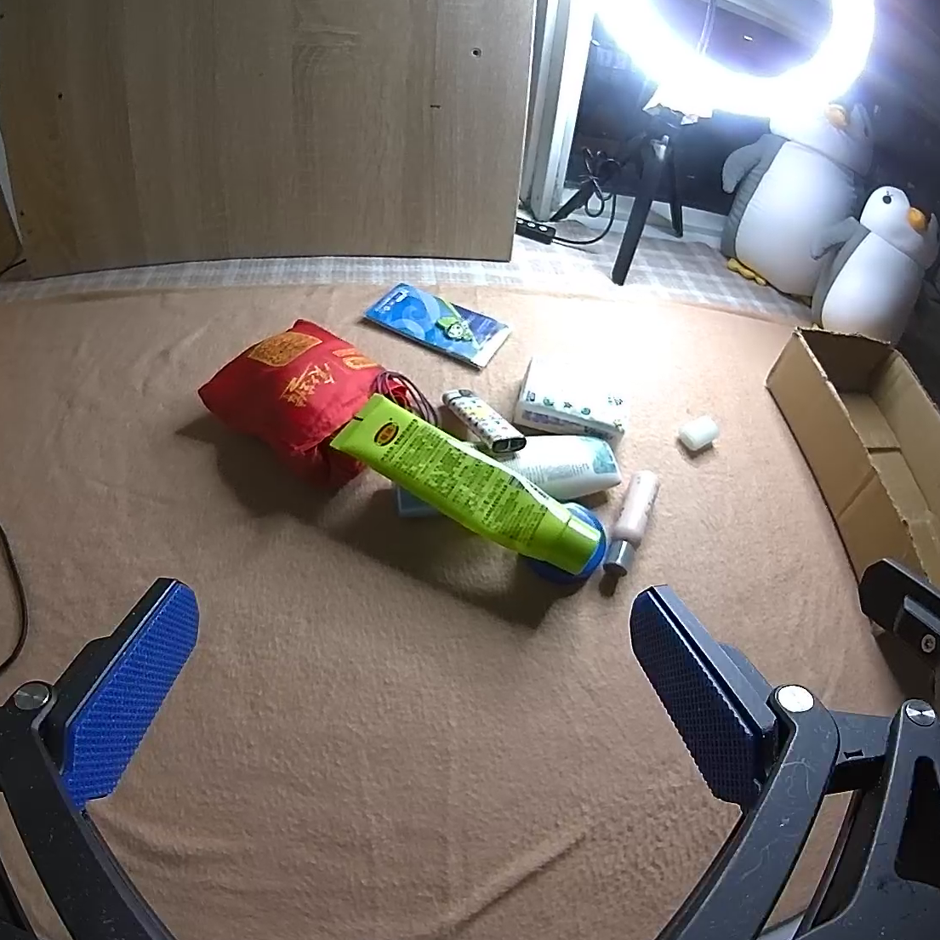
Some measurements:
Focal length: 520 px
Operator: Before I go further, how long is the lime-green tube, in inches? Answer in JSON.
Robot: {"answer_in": 6}
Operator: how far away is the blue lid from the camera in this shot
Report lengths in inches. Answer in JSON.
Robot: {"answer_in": 11}
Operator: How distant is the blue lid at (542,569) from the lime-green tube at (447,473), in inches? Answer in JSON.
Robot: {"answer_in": 3}
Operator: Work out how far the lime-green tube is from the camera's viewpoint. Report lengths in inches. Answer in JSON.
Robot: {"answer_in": 11}
